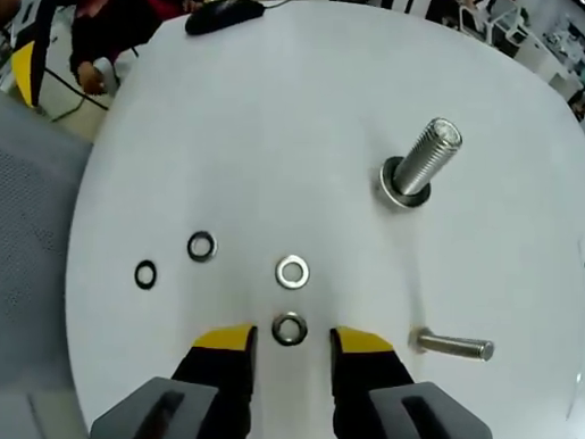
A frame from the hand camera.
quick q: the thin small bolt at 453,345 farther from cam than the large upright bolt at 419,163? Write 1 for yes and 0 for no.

0

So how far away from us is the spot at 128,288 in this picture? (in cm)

13 cm

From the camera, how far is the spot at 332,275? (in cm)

13 cm

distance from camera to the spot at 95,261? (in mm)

130 mm

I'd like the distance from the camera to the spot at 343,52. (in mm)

208 mm

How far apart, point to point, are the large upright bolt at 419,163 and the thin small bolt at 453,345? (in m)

0.09 m

